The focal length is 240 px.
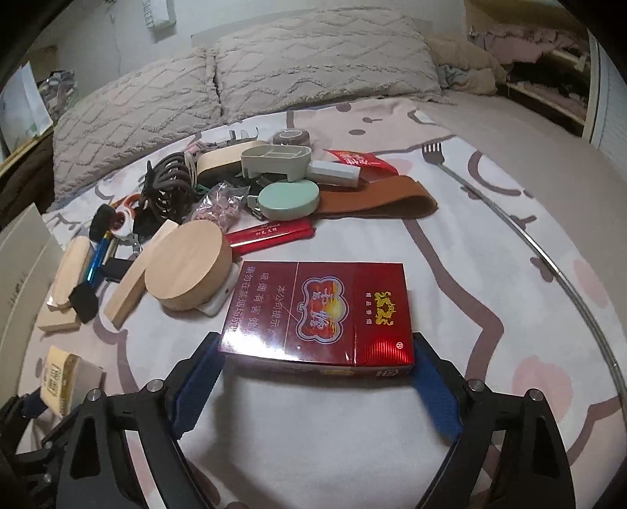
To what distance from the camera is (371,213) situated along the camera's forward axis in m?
0.180

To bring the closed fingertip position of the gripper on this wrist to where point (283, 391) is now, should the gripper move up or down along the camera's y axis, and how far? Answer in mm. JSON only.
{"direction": "down", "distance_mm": 21}

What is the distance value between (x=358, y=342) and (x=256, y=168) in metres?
0.163

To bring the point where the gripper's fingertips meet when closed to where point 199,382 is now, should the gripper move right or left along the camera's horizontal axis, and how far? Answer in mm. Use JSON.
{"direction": "left", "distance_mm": 47}

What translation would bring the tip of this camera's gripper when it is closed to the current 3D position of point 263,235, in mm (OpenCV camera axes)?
(-39, -61, 42)

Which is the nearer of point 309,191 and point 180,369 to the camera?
point 180,369

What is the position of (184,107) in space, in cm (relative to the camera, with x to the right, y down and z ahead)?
(-34.9, -43.2, 46.7)

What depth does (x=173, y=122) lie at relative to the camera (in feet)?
1.526

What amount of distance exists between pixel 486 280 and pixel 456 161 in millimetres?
167

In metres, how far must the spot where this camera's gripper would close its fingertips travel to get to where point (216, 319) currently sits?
0.061

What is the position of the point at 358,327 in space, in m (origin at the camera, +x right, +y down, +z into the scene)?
(0.019, 0.025, 0.101)

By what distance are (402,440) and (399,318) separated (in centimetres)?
5.6

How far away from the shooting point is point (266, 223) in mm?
178

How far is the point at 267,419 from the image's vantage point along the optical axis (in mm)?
94

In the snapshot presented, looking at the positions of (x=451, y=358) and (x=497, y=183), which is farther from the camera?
(x=497, y=183)

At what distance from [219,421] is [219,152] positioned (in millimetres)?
240

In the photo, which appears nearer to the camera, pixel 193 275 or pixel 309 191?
pixel 193 275

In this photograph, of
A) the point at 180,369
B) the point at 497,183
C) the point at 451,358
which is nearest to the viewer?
the point at 180,369

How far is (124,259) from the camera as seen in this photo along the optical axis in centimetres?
17.9

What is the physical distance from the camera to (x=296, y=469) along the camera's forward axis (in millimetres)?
77

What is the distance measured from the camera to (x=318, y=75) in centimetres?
47.9

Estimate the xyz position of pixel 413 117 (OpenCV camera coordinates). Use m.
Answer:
(0.157, -0.245, 0.310)

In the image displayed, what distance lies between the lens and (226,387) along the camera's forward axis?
0.106 metres

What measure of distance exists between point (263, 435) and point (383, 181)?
0.664ft

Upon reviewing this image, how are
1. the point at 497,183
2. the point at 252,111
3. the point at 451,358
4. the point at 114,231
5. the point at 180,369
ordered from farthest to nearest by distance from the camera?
the point at 252,111
the point at 114,231
the point at 497,183
the point at 451,358
the point at 180,369

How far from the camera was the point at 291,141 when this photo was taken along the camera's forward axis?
10.10 inches

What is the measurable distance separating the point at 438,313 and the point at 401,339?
0.120 feet
